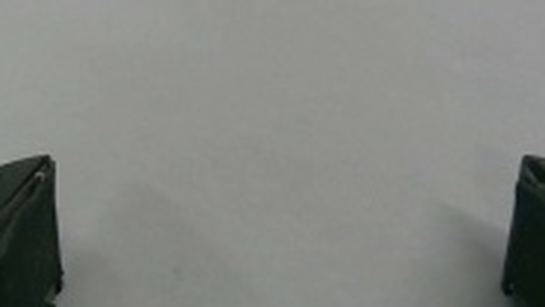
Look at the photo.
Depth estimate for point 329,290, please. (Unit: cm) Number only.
10.5

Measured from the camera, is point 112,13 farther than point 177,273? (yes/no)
yes

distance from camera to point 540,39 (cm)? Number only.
13.5

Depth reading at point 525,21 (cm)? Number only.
13.7

